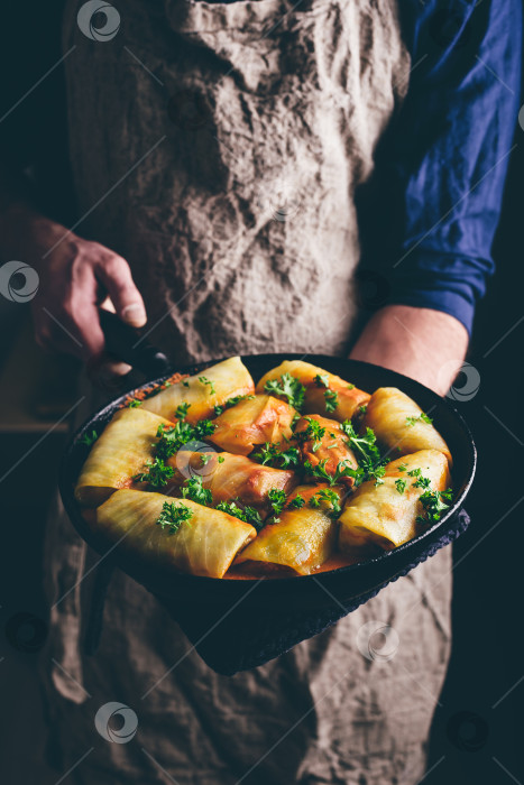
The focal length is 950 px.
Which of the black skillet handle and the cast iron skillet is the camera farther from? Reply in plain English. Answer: The black skillet handle sits farther back.
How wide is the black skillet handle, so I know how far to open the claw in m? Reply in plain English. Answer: Maybe 0.026 m.
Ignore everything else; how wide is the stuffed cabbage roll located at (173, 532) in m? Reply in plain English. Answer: 0.046 m wide.
